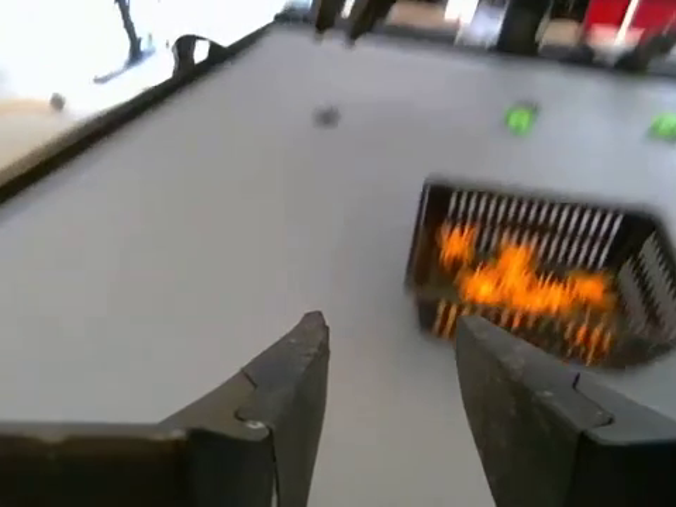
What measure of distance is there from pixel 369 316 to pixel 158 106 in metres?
0.389

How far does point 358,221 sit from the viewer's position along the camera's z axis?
0.382 meters

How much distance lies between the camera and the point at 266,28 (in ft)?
2.323

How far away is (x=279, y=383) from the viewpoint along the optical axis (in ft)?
0.231

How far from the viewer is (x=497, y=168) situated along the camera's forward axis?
43.7cm

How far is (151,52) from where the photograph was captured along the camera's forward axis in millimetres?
2838

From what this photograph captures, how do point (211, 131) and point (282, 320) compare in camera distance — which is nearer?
point (282, 320)

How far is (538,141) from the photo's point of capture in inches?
18.59

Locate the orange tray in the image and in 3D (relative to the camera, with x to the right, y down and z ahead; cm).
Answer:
[544, 275], at (14.8, 1.6, 32.6)

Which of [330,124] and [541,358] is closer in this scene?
[541,358]

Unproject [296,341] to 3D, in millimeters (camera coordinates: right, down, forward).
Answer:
(-8, 17, 88)

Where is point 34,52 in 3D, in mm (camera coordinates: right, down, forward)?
(-1926, -1272, 2869)

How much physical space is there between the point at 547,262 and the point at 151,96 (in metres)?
0.462

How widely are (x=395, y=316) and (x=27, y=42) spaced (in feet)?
12.101

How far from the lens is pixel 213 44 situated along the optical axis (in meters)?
0.619

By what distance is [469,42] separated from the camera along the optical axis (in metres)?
0.635

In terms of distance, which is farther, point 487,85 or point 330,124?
point 487,85

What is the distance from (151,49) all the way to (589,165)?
303.4 cm
